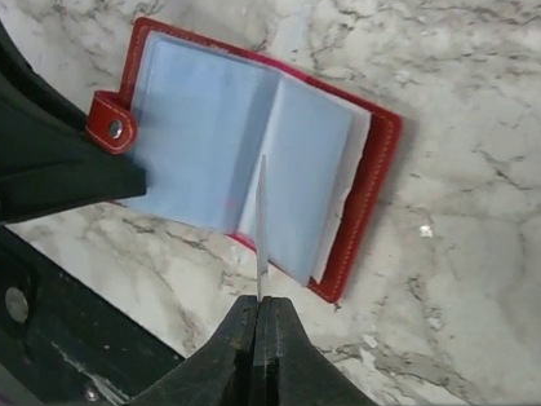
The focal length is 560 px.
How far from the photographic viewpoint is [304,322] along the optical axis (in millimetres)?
314

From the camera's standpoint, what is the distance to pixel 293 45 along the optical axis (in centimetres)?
29.5

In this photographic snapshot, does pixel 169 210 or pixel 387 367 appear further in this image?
pixel 169 210

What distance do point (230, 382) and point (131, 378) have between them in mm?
347

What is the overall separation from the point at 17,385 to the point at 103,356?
0.425ft

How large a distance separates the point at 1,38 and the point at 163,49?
0.081m

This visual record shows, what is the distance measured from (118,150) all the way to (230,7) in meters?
0.100

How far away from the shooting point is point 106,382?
16.54 inches

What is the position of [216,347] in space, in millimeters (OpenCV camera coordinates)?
(-10, 27, 104)

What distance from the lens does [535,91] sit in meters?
0.233

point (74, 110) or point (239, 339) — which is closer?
point (239, 339)

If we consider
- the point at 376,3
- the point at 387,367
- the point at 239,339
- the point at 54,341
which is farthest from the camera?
the point at 54,341

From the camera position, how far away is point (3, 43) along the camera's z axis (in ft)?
0.949

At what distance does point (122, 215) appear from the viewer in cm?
38.7

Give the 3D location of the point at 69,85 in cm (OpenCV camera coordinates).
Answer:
(-14.0, -8.1, 39.9)

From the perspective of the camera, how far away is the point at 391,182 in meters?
0.274

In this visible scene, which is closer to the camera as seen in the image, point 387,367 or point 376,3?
point 376,3

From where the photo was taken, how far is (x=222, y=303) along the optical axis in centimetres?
34.6

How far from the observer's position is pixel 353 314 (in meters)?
0.296

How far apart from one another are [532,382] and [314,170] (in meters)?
0.142

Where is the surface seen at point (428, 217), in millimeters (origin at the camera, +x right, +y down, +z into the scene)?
(75, 7, 266)

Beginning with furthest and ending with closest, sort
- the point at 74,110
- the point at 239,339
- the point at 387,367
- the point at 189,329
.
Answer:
the point at 189,329 → the point at 74,110 → the point at 387,367 → the point at 239,339
